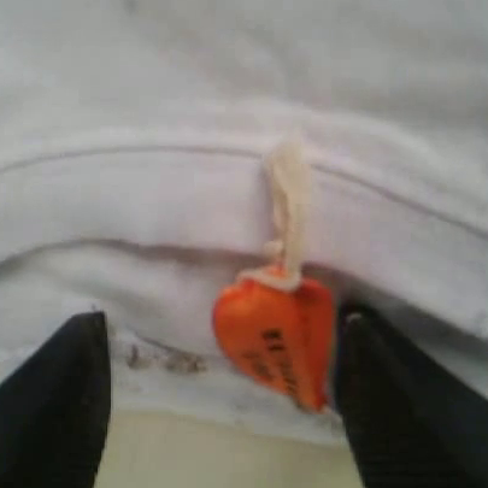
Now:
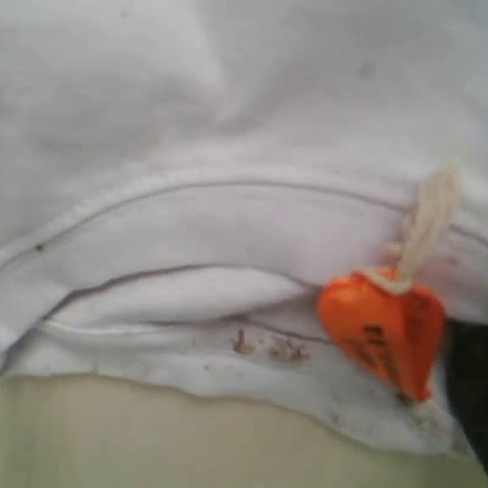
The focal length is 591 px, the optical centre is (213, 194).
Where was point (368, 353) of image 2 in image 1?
moved
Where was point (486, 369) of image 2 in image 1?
on the gripper
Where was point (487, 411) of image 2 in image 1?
on the gripper
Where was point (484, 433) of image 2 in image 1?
on the gripper
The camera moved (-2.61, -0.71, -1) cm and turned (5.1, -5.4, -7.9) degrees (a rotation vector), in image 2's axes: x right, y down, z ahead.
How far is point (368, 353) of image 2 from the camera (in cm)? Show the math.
Same point in image 1: it moved, so can't triangulate
Estimated depth ≈ 11.3 cm
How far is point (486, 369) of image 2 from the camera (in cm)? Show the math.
Same point in image 1: it moves with the camera, so can't triangulate
Estimated depth ≈ 10.5 cm
